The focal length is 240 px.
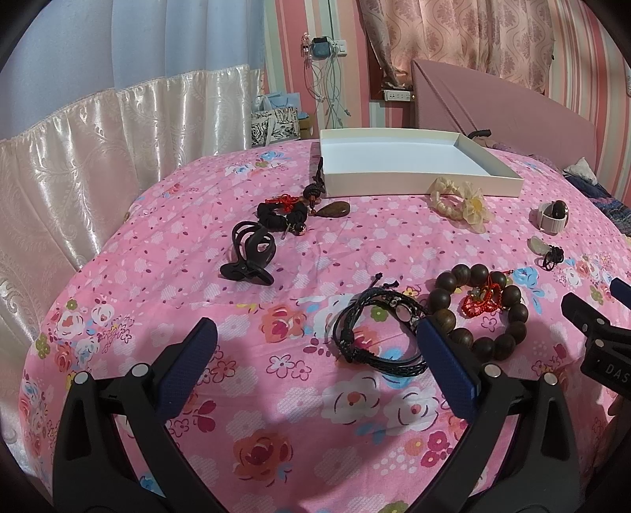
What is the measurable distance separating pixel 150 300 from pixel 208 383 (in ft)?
0.371

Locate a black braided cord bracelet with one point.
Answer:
[378, 331]

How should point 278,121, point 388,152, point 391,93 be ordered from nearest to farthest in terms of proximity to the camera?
1. point 388,152
2. point 278,121
3. point 391,93

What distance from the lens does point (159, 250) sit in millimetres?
238

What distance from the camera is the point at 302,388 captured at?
0.453ft

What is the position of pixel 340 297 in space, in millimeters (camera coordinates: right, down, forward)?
(20, 36, 192)

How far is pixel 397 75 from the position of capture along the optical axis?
1011 millimetres

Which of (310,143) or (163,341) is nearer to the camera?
(163,341)

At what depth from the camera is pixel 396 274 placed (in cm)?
20.5

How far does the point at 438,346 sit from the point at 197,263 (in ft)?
0.762

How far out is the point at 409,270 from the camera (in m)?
0.207

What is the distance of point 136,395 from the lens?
0.048m

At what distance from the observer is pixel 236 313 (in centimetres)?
18.8

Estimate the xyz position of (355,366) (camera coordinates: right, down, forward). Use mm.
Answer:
(27, 75, 146)

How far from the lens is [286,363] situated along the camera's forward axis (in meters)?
0.152

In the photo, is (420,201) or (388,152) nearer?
(420,201)

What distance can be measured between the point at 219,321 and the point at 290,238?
11.6cm

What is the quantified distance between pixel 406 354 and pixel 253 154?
18.16 inches
